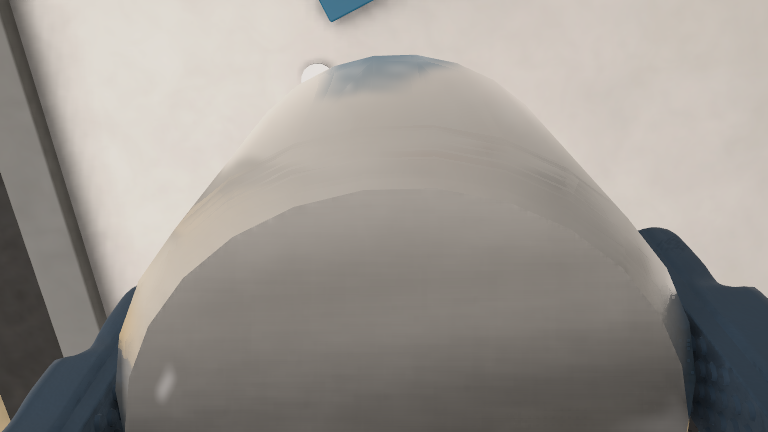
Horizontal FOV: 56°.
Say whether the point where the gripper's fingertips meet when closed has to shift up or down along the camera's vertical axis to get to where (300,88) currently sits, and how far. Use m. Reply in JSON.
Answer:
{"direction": "up", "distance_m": 0.049}

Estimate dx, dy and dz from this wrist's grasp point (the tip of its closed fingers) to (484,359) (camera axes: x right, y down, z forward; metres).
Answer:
(0.012, 0.004, -0.053)

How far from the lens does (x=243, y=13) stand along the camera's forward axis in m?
0.546

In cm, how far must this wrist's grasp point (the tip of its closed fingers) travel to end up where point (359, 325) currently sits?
5.5

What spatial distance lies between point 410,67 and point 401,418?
0.276ft

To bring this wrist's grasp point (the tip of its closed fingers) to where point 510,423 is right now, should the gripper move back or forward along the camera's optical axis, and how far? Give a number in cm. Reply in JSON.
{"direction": "back", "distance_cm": 4.8}

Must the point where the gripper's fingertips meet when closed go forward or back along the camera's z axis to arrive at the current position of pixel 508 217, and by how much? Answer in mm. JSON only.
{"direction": "back", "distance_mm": 61}

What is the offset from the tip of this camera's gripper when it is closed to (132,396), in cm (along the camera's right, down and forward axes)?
(-4.3, 1.0, -5.0)

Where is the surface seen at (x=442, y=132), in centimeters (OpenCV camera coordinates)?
(0.9, -1.3, 10.9)

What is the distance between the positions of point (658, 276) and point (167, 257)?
76mm

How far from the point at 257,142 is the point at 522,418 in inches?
2.65

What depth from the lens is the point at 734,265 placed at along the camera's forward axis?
0.624 meters

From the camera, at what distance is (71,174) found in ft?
1.953

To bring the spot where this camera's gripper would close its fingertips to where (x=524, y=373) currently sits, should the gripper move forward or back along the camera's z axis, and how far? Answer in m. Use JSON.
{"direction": "back", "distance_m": 0.052}

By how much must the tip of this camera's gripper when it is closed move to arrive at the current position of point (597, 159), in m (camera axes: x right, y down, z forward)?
(0.170, -0.064, 0.426)

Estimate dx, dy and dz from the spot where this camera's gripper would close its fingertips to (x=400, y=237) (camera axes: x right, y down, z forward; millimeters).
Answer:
(-1, -15, -60)

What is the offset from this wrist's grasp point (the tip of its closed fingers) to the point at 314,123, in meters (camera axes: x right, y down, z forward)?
(-0.016, -0.034, -0.038)

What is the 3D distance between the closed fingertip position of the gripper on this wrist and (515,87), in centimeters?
43.2

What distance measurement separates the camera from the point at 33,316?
1.509m

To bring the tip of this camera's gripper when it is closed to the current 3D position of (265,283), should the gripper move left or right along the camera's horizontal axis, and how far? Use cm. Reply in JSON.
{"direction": "left", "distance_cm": 2.1}
